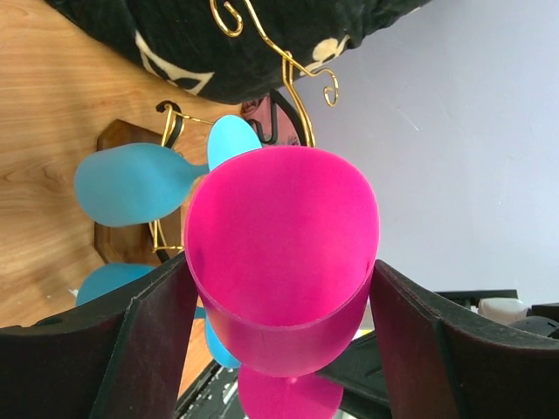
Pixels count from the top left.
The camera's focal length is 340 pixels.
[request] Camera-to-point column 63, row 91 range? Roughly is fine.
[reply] It's roughly 43 centimetres from the lens.
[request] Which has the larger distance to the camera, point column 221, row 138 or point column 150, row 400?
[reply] Looks like point column 221, row 138.
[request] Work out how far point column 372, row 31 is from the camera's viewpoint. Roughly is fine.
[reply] It's about 53 centimetres away.
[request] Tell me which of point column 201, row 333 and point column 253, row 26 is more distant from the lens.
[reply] It would be point column 201, row 333.
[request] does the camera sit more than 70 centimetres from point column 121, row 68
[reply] Nope.
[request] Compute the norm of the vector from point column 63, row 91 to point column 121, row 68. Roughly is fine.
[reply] I'd say 11 centimetres.
